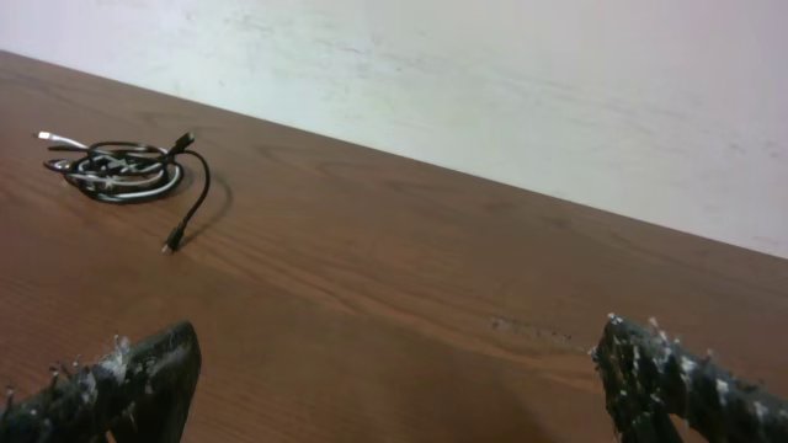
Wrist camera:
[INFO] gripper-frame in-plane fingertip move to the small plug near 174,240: Left: 7.9 inches / down: 3.8 inches.
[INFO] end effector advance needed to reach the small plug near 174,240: 9.8 inches.
